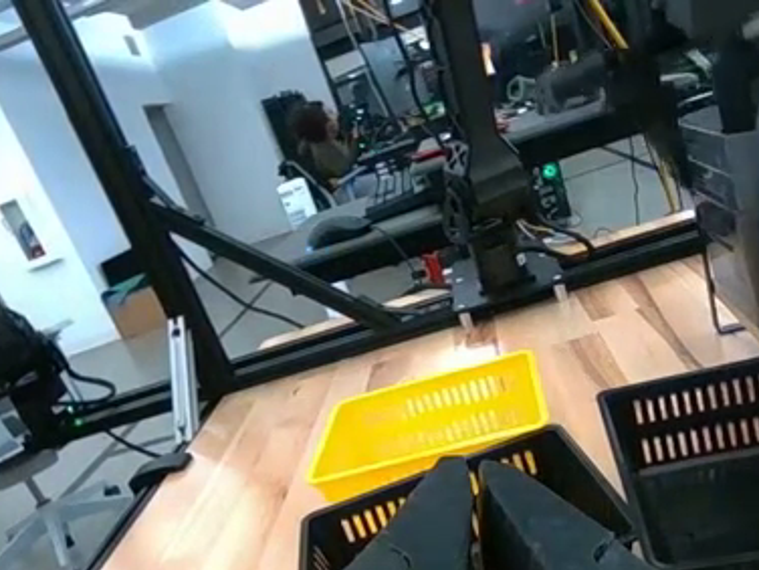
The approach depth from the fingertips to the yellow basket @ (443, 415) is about 0.36 metres.
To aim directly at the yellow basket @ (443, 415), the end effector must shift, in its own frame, down.
